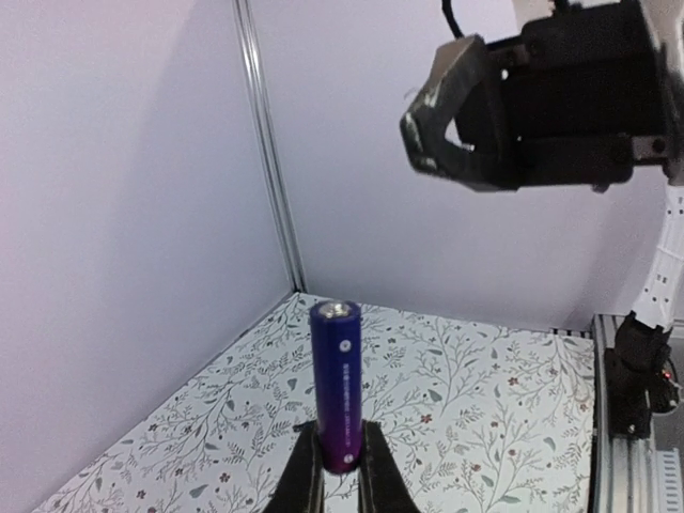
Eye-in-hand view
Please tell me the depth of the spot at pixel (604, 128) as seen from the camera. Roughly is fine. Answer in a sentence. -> Relative to the camera, the spot at pixel (604, 128) sits at a depth of 10 cm.
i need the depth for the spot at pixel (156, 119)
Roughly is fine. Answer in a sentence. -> The range from the camera to the spot at pixel (156, 119) is 58 cm.
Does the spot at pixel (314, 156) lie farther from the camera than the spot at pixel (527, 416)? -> yes
